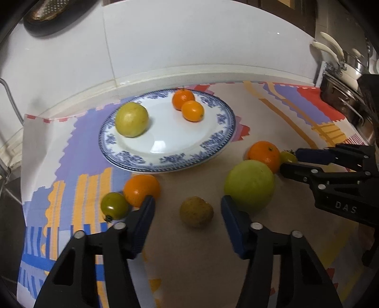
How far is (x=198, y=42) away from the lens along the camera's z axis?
242mm

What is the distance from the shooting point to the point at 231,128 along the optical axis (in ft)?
0.63

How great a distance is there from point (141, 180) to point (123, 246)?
7.2 centimetres

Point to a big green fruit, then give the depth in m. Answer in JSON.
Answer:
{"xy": [249, 186], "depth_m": 0.106}

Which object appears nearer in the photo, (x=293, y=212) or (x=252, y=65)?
(x=293, y=212)

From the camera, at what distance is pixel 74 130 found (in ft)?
0.79

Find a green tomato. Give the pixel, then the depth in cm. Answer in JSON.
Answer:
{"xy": [114, 205], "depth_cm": 11.6}

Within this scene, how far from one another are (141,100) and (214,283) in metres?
0.32

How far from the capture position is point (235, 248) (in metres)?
0.07

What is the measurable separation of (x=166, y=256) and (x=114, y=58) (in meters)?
0.34

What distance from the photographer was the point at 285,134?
208 millimetres

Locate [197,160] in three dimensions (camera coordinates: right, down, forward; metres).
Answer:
(0.010, -0.001, 0.159)

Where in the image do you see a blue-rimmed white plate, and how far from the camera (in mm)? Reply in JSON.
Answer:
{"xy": [165, 144], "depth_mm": 191}

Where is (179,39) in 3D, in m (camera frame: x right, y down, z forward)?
(-0.016, -0.258, 0.228)

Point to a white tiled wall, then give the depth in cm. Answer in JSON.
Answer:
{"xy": [189, 42], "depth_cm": 23.9}

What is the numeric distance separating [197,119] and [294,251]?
203 millimetres

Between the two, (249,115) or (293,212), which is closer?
(293,212)

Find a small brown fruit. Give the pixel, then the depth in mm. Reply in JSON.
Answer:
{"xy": [196, 215], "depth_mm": 111}

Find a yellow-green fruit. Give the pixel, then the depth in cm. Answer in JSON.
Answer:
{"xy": [132, 119], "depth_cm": 17.9}

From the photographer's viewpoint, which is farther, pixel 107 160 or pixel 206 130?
pixel 206 130

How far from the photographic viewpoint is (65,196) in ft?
0.47

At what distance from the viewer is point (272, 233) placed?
6.8 centimetres

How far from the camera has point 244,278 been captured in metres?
0.09
